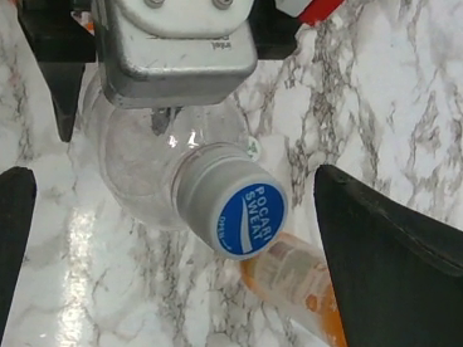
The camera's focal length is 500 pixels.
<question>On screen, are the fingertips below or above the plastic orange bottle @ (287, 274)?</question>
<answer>The fingertips appear above the plastic orange bottle @ (287, 274) in the frame.</answer>
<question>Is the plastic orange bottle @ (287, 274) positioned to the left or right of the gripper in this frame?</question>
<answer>Easy: right.</answer>
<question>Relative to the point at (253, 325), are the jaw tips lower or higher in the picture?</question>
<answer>The jaw tips are higher in the picture.</answer>
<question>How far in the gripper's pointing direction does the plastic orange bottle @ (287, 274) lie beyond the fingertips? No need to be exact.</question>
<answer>The plastic orange bottle @ (287, 274) is 7 cm ahead.</answer>
